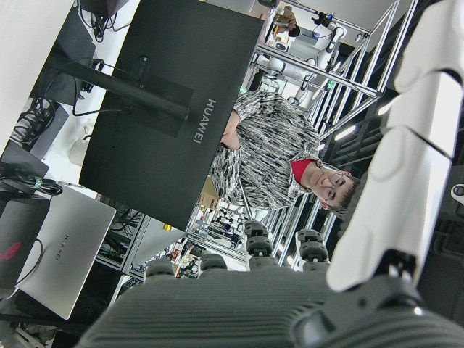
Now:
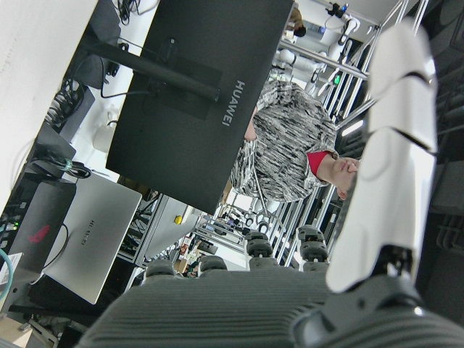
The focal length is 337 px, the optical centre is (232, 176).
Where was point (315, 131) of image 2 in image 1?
[298, 140]
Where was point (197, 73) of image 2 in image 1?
[169, 91]
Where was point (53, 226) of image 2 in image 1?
[25, 243]
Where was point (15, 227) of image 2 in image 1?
out of view
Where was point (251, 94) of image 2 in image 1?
[222, 112]
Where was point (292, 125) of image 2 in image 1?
[275, 134]
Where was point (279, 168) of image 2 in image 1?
[263, 177]
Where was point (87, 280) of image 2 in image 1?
[61, 295]
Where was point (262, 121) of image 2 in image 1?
[245, 131]
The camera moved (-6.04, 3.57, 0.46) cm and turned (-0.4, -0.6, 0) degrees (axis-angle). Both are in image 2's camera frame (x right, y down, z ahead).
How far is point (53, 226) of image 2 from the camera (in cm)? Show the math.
Same point in image 1: (25, 243)
Lens distortion: small
Without the rotation = (25, 243) rotated by (0.4, 0.6, 0) degrees = (30, 240)
Parallax in x = 30 − 53 = -23 px
Pixels from centre = 30 − 232 = -202 px
Depth = (focal length × move right − pixels from centre × move ahead) / parallax = (337 × (-6.04) − (-202) × 0.46) / (-23) = (-2035.48 − (-92.92)) / (-23) = -1942.56 / (-23) = 84.5 cm
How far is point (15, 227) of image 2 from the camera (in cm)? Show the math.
Same point in image 1: out of view, so can't triangulate
Estimated depth ≈ 70.5 cm
